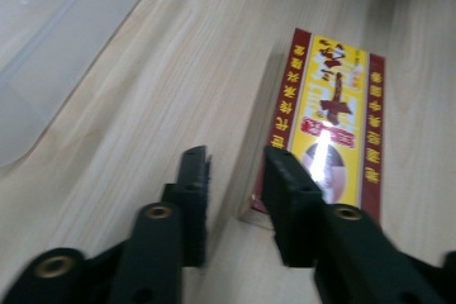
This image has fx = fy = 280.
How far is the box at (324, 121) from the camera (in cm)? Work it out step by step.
Physical size ≈ 5.8 cm
Edge pixels: (274, 107), (382, 137)
Size in pixels = sqrt((382 - 274)^2 + (137 - 107)^2) = 112 px
Depth = focal length * physical size / size in pixels = 280 * 5.8 / 112 = 14.5 cm
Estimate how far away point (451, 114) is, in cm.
18.7
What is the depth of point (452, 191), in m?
0.161
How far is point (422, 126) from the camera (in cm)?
17.9
